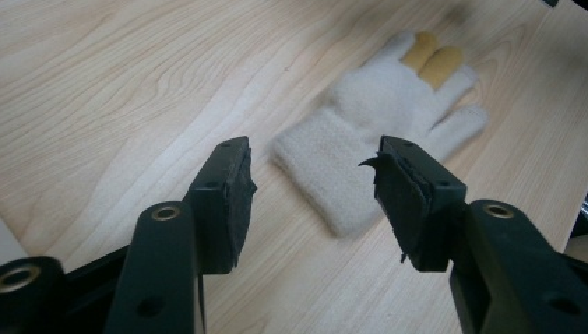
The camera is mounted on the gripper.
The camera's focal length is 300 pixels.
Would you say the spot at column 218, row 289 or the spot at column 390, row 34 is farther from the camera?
spot at column 390, row 34

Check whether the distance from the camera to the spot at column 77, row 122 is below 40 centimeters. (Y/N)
Y

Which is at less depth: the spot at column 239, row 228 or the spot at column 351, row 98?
spot at column 239, row 228

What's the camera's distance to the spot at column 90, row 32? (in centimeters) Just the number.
21.3

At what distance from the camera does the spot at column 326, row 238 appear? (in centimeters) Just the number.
18.2

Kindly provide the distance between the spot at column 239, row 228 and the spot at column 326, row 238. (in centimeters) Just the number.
10.4

